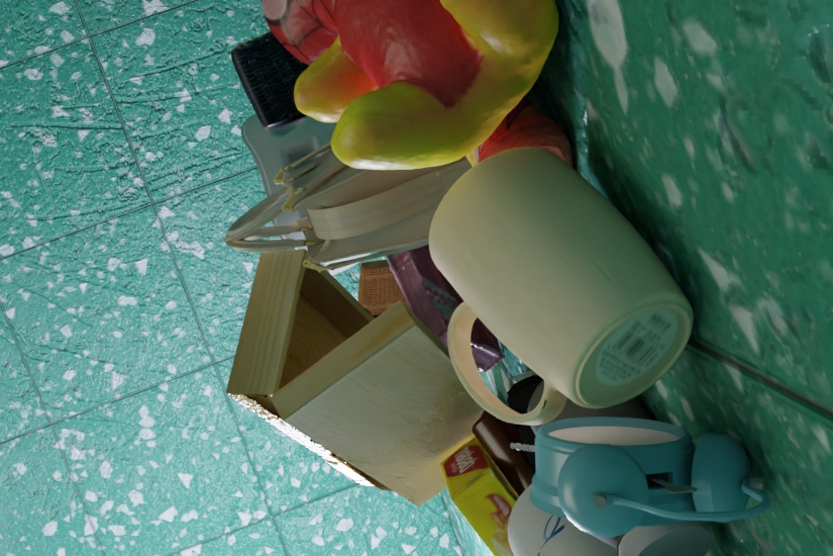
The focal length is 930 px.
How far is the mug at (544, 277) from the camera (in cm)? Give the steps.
Edge pixels: (455, 181), (663, 375)
Actual size: about 12.9 cm
Size in the image = sqrt((663 - 455)^2 + (375 - 181)^2) = 284 px
Distance = focal length * actual size / size in the image = 930 * 12.9 / 284 = 42.2 cm
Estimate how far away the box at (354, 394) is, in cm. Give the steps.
Edge pixels: (243, 317), (472, 437)
Actual size: about 21.7 cm
Size in the image = sqrt((472 - 243)^2 + (437 - 317)^2) = 259 px
Distance = focal length * actual size / size in the image = 930 * 21.7 / 259 = 77.9 cm
